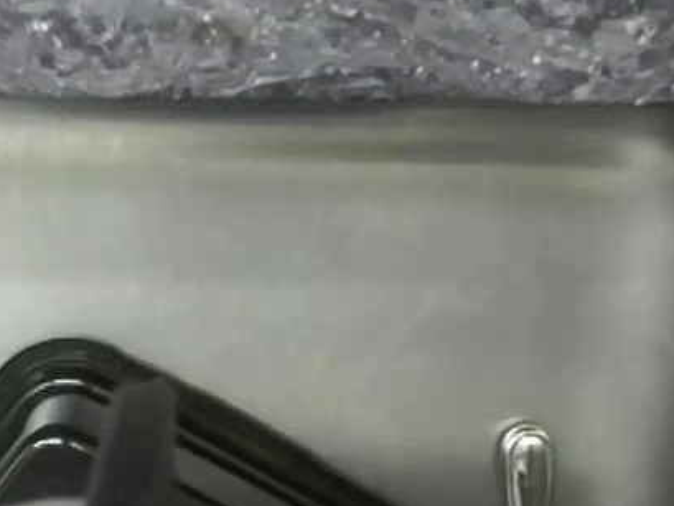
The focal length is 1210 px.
> How far does point (x=432, y=327) sit from point (x=191, y=192) in inches?
4.2 inches.
> How far does point (x=264, y=117) sit from point (x=5, y=274) in inches?
4.4 inches.
> How far does point (x=248, y=485) sit from point (x=486, y=495) in inches?
4.0 inches.
> So how far away from us is point (x=248, y=485) in this picture in inches?
17.7 inches.
